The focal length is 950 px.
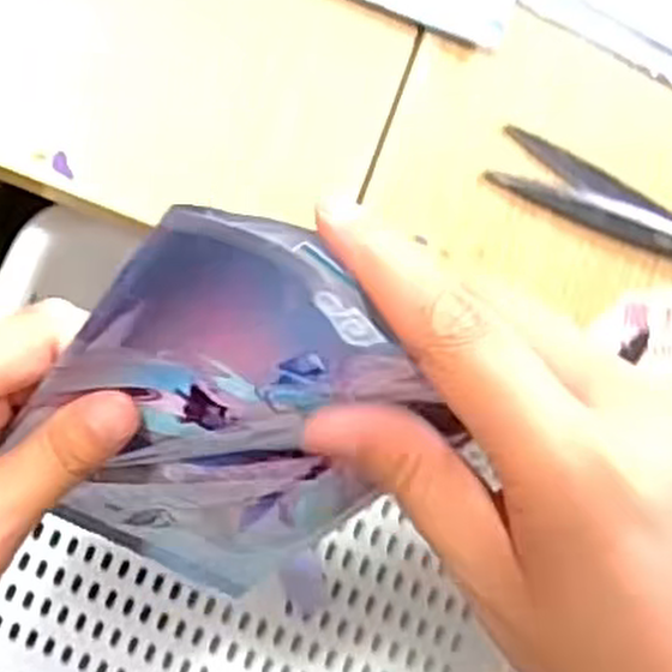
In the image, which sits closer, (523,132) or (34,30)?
(34,30)

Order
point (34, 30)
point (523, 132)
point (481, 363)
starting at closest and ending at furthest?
point (481, 363), point (34, 30), point (523, 132)

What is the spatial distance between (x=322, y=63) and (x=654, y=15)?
6.07 inches

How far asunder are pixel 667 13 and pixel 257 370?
0.981 feet

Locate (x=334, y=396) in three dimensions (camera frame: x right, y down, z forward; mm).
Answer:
(-2, 16, 262)

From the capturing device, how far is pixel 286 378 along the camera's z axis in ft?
0.867

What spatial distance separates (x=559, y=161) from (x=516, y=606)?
238 mm

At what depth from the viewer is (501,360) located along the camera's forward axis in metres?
0.233

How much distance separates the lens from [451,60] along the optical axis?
43.1 cm

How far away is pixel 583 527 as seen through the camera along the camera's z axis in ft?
0.761

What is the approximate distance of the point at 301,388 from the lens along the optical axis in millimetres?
264

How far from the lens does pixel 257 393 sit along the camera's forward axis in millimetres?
271

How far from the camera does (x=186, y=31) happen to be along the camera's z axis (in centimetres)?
40.8

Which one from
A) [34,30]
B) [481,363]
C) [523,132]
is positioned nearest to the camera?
[481,363]

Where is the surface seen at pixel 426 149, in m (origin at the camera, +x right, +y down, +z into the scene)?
(0.037, -0.082, 0.425)

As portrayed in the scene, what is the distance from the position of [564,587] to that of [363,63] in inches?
10.24

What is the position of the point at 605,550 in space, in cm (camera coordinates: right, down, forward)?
(6.0, 4.9, 23.2)

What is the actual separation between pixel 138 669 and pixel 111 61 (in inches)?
12.44

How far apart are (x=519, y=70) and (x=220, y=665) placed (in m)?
0.338

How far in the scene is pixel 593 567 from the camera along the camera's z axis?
235mm

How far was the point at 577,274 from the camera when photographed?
42.9cm
